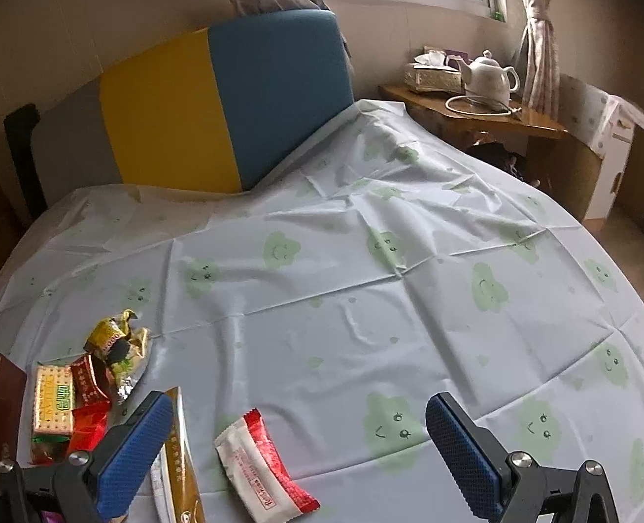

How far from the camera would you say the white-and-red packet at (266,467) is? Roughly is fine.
17 centimeters
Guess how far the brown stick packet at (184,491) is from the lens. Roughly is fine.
15 centimeters
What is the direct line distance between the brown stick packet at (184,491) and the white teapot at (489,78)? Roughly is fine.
111 centimeters
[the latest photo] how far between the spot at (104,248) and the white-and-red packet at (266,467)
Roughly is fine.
61 centimeters
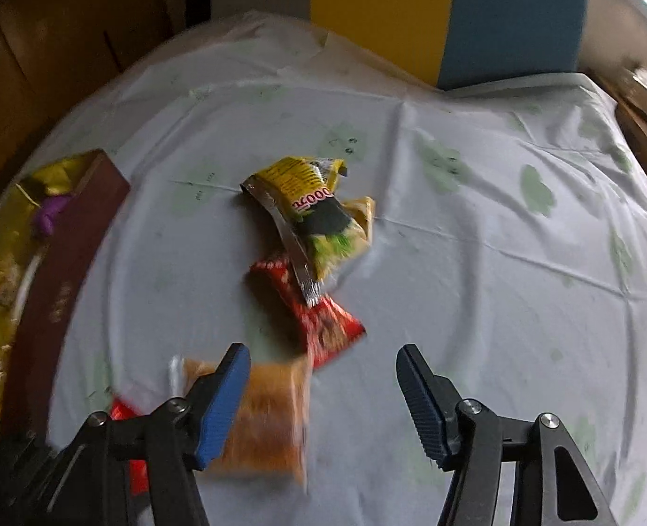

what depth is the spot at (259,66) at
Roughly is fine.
45 centimeters
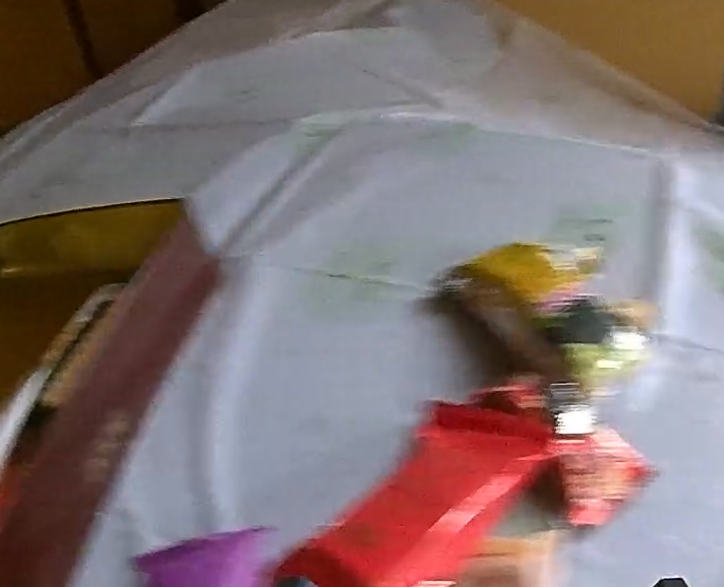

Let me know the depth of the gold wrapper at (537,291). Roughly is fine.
28 centimeters
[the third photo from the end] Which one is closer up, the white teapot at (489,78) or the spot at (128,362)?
the spot at (128,362)
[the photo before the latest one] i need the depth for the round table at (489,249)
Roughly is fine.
19 centimeters
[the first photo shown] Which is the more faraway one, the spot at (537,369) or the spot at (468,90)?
the spot at (468,90)
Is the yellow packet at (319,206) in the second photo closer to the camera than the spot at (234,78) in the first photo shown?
yes
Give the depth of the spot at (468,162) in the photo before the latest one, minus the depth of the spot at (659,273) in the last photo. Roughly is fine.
-8 centimeters
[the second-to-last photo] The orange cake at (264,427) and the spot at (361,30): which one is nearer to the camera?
the orange cake at (264,427)
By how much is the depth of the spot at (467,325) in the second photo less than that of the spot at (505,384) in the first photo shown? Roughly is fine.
4 centimeters
